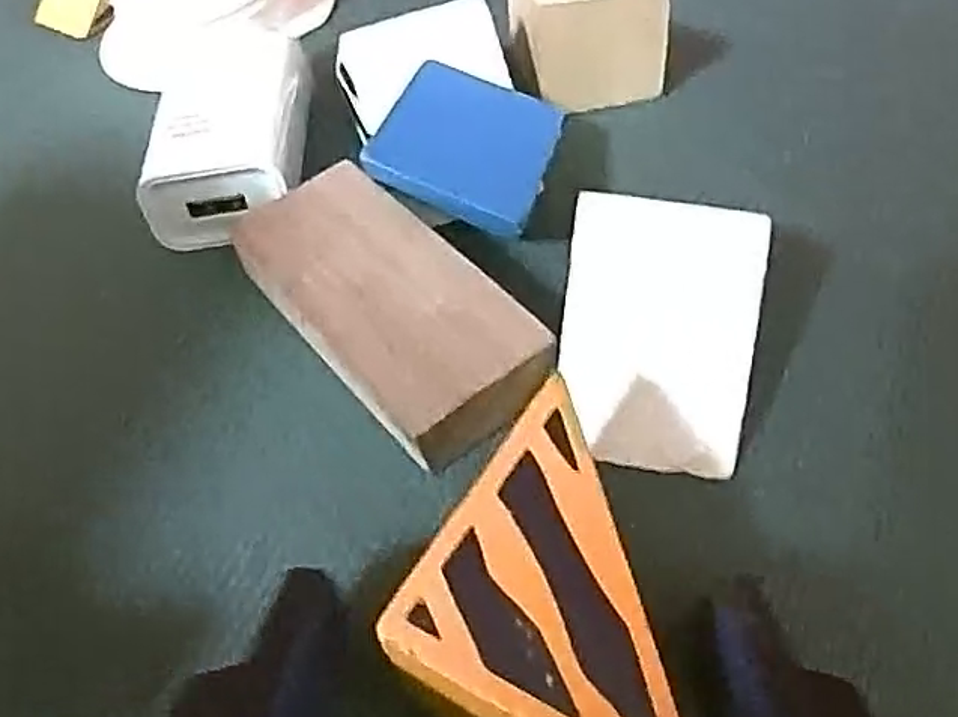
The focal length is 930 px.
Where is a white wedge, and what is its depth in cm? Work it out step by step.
Location: (669, 322)
Opposite edges: (639, 469), (676, 202)
Size in pixels = √((676 - 639)² + (469 - 202)²) = 270 px
Real size ≈ 4.2 cm
Depth = focal length · real size / size in pixels = 930 · 4.2 / 270 = 14.5 cm
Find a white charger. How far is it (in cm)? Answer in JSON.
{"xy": [218, 167], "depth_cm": 16.5}
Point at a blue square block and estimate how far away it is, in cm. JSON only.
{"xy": [465, 146], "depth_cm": 16.3}
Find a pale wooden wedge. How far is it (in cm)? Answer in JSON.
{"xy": [588, 21], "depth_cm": 18.1}
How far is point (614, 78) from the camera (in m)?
0.194
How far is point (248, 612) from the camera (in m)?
0.132
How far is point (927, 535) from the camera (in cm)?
13.4
